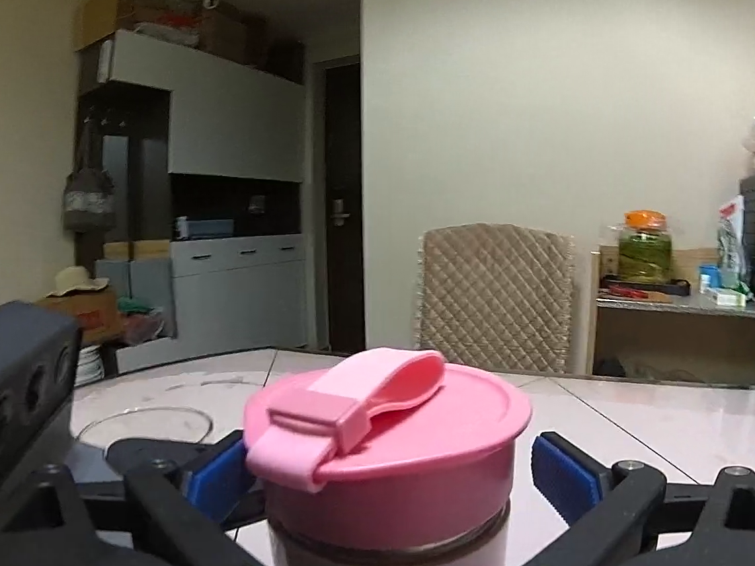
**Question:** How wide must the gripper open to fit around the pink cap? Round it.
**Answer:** 3 inches

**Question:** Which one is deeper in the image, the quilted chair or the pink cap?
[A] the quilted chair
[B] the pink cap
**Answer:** A

